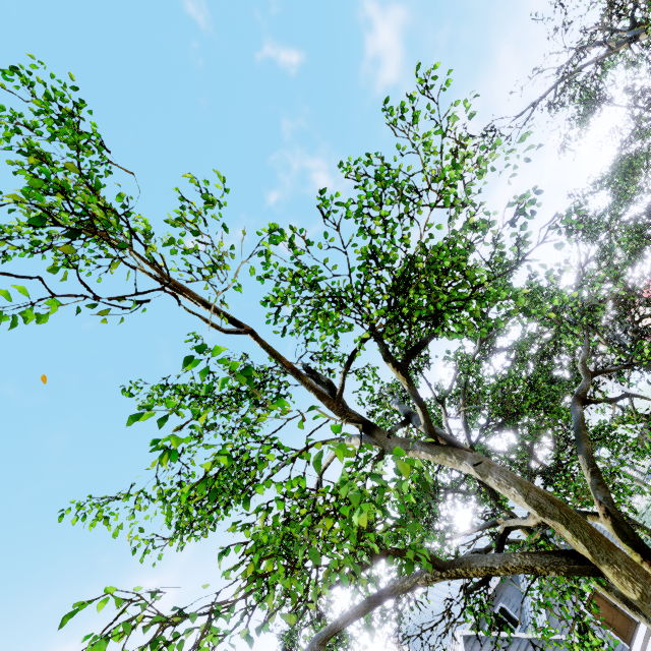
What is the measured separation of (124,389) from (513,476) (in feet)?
26.6

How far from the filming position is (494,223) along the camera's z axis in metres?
5.74

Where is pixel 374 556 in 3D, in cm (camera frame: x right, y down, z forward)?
(64, 302, 424)

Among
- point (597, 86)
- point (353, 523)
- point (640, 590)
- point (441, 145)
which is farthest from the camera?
point (597, 86)

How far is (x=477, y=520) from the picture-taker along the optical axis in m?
29.3

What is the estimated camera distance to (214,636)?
3.16m

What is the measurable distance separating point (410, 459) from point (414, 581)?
182 inches

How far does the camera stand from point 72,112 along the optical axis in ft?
18.4

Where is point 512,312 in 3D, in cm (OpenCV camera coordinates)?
(316, -22, 552)

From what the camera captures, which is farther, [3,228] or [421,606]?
[421,606]

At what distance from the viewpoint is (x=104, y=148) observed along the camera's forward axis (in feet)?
19.6

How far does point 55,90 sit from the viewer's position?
5.68 metres

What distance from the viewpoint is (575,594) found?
6.78 metres

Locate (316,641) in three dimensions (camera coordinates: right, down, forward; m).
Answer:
(-0.15, 5.33, 5.50)

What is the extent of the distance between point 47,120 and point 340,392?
285 inches

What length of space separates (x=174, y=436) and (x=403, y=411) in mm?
6410

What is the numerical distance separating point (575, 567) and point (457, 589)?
83.5ft

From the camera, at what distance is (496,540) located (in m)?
5.68

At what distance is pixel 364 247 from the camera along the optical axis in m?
5.66

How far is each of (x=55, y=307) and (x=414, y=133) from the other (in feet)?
20.4

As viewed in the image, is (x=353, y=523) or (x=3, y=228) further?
(x=3, y=228)

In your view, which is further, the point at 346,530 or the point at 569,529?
the point at 569,529

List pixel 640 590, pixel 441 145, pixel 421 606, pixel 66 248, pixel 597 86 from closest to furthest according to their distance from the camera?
pixel 66 248, pixel 640 590, pixel 441 145, pixel 421 606, pixel 597 86
